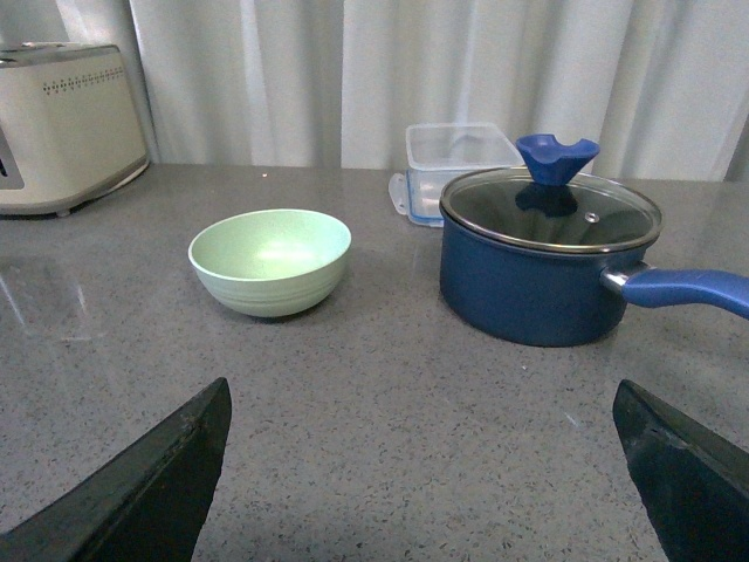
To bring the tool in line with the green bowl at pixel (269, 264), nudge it left.
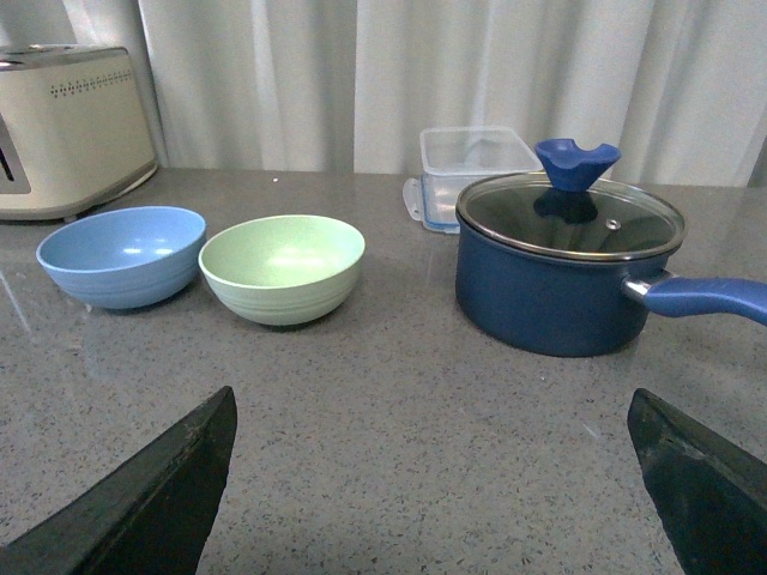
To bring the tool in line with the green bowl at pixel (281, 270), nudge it left.
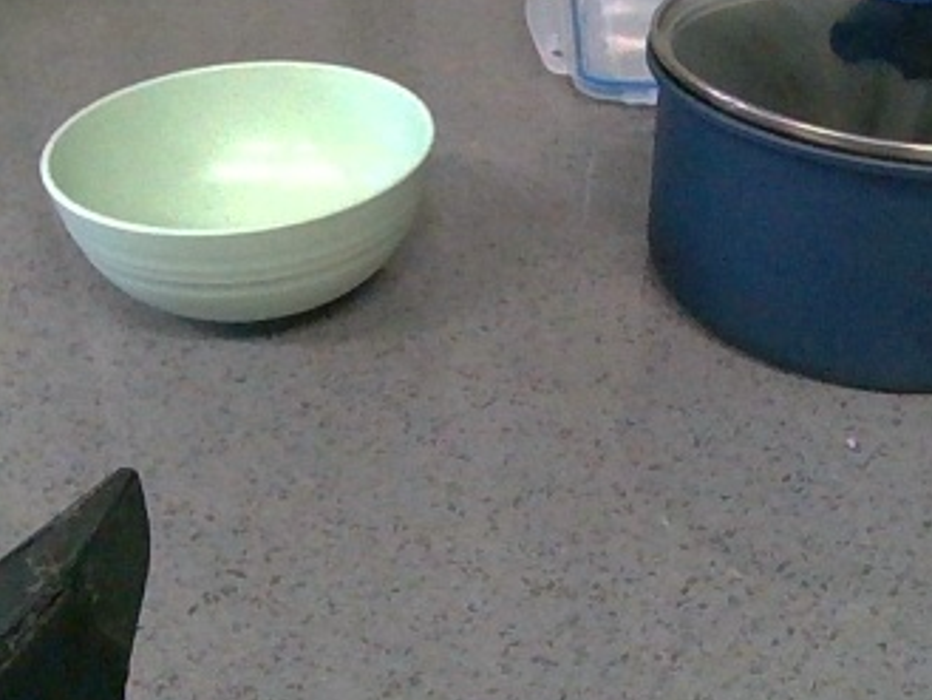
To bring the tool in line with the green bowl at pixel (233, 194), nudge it left.
